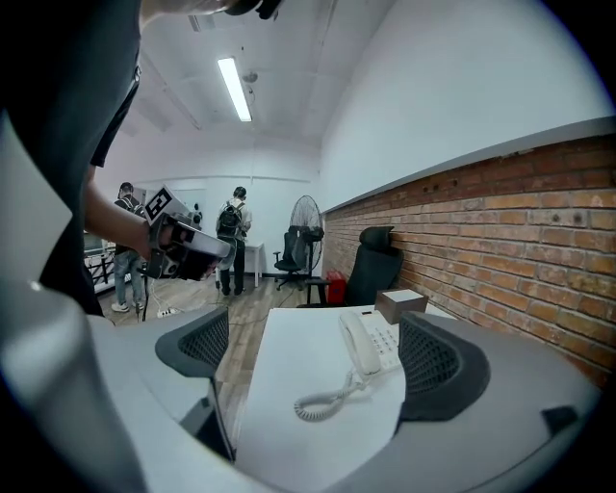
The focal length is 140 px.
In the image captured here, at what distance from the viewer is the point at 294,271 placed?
2502 mm

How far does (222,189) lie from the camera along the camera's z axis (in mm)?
2829

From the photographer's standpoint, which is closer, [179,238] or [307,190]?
[179,238]

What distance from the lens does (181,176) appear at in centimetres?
263.1

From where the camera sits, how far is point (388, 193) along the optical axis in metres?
1.05

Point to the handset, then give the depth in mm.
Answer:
(358, 345), 315 mm

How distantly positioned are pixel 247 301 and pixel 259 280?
89.6 centimetres

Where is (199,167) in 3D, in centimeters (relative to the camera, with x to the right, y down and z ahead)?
(-254.6, -178.5, 267.5)

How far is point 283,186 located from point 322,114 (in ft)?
5.27

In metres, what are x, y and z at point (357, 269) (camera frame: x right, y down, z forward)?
(0.396, 0.207, 1.196)

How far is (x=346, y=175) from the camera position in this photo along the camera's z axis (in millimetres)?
1556

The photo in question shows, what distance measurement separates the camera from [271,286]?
8.686 feet

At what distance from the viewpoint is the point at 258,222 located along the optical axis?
117.97 inches

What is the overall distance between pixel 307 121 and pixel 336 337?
3.29 m

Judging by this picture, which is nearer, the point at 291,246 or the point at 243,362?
the point at 243,362

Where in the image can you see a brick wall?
(501, 241)

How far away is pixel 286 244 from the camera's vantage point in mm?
2937

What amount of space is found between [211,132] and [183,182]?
4.471 ft

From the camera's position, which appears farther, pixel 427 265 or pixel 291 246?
pixel 291 246
